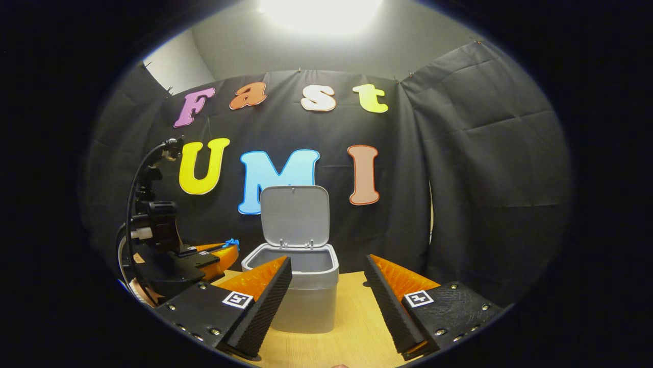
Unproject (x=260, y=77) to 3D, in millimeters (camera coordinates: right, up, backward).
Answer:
(-429, 795, -713)

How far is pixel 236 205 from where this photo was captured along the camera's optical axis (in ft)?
2.036

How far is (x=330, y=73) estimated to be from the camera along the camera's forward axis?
2.588ft

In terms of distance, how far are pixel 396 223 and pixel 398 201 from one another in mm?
127

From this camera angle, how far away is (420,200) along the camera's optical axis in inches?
28.32

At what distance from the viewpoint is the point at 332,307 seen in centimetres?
26.5

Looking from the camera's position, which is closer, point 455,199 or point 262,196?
point 262,196

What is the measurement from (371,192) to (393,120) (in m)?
0.489

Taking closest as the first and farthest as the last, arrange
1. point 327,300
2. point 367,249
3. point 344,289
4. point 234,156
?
point 327,300
point 344,289
point 234,156
point 367,249

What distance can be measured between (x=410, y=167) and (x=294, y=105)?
703 mm

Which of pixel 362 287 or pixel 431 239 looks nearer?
pixel 362 287

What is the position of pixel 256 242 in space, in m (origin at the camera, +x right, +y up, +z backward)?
(-0.320, -0.264, -0.629)

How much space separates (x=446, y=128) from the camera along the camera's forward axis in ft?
1.911

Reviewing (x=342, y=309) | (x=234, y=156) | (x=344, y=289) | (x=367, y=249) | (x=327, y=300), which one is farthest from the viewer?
(x=367, y=249)

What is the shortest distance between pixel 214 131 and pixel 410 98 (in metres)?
1.171

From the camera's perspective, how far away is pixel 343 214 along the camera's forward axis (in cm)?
70.7

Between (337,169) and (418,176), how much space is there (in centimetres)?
41.7

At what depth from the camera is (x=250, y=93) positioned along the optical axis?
691 mm

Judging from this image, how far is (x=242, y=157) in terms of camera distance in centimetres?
63.6

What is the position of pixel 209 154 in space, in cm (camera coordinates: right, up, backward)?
(-58.3, 19.6, -61.3)

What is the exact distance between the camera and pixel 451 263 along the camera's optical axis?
20.83 inches

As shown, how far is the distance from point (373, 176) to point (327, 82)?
69.6 cm

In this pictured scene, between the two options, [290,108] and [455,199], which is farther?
[290,108]
